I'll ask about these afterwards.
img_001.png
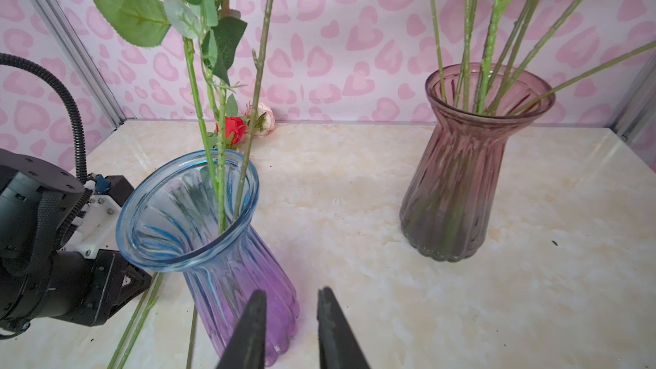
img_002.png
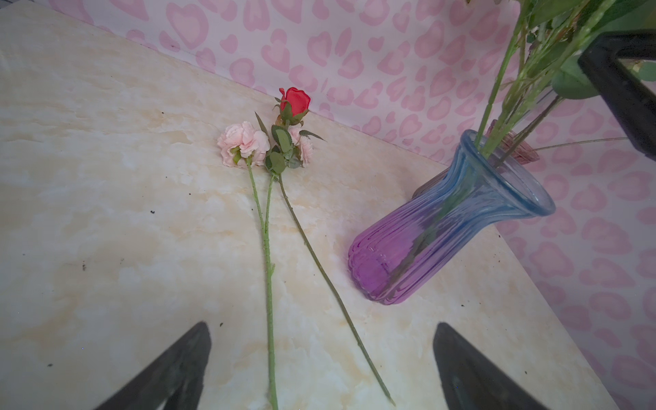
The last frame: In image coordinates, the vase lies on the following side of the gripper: right.
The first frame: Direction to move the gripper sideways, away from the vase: right.
